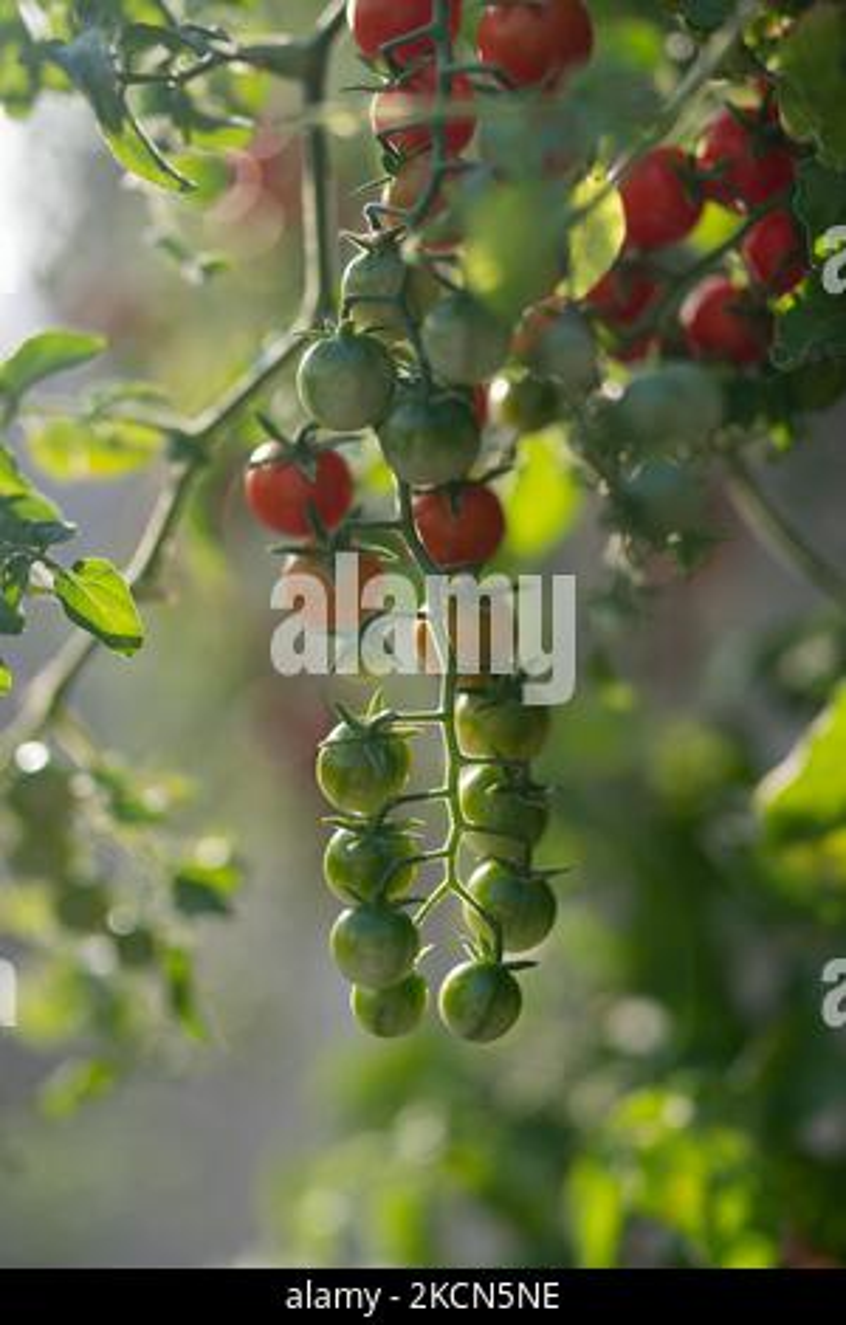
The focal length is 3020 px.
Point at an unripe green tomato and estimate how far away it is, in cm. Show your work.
Pixel: (669, 410)
Edge pixels: (613, 427), (720, 393)
Size in the image = √((720 - 613)² + (427 - 393)²) = 112 px
Actual size ≈ 2.7 cm
Depth = focal length · actual size / size in the image = 3020 · 2.7 / 112 = 72.8 cm
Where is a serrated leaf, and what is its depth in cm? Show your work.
Pixel: (94, 449)
Edge pixels: (32, 452), (162, 444)
Size in the image = √((162 - 32)² + (452 - 444)²) = 130 px
Actual size ≈ 4.1 cm
Depth = focal length · actual size / size in the image = 3020 · 4.1 / 130 = 95.2 cm
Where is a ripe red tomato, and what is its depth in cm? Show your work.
Pixel: (297, 489)
Edge pixels: (246, 483), (351, 497)
Size in the image = √((351 - 246)² + (497 - 483)²) = 106 px
Actual size ≈ 2.8 cm
Depth = focal length · actual size / size in the image = 3020 · 2.8 / 106 = 79.8 cm
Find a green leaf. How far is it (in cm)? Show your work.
Pixel: (114, 108)
Edge pixels: (74, 40), (164, 187)
Size in the image = √((164 - 74)² + (187 - 40)²) = 172 px
Actual size ≈ 4.2 cm
Depth = focal length · actual size / size in the image = 3020 · 4.2 / 172 = 73.7 cm
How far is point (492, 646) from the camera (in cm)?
74.6
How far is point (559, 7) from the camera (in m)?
0.713
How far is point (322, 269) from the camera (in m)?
0.865
